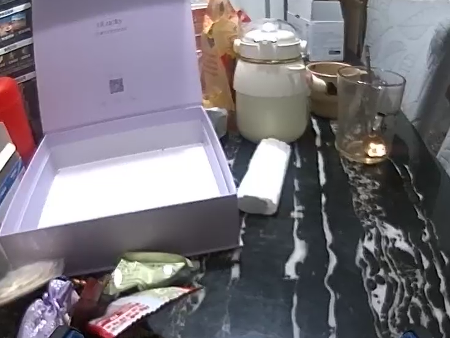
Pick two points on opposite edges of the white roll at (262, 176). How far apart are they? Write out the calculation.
Real size: about 4.2 cm
Edge pixels: (246, 172), (284, 182)
Size in pixels = sqrt((284 - 246)^2 + (182 - 172)^2) = 39 px
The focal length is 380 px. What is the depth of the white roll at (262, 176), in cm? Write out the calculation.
Depth = focal length * real size / size in pixels = 380 * 4.2 / 39 = 40.9 cm
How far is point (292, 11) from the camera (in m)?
0.899
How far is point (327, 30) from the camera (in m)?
0.807
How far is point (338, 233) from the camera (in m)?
0.356
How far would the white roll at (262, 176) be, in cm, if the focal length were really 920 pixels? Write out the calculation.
Depth = focal length * real size / size in pixels = 920 * 4.2 / 39 = 99.1 cm
